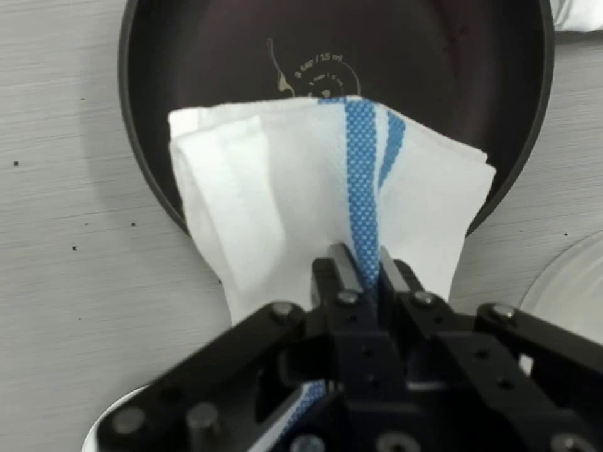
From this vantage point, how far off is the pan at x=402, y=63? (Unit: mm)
376 mm.
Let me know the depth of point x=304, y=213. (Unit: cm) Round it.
16 cm.
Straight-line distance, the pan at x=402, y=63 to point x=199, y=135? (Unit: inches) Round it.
10 in.
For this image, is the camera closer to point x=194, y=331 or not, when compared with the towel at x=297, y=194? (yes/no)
No.
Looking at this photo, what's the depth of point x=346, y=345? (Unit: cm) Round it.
10 cm.
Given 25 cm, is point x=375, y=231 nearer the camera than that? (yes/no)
Yes.
